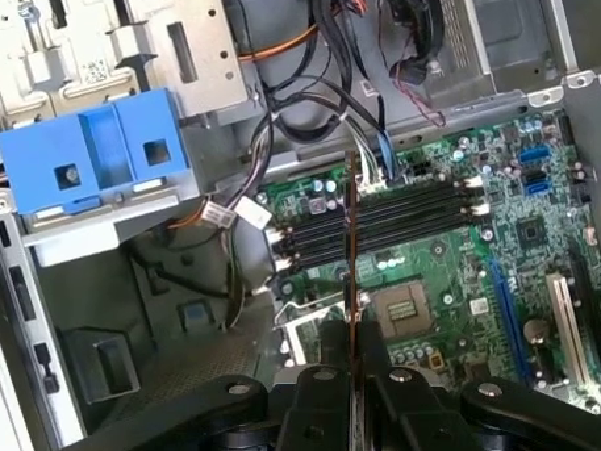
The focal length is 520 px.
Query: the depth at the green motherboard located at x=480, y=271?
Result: Approximately 39.0 centimetres.
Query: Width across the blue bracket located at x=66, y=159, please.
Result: Approximately 3.9 centimetres.
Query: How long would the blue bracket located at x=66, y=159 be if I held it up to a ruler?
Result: Approximately 8.2 centimetres.
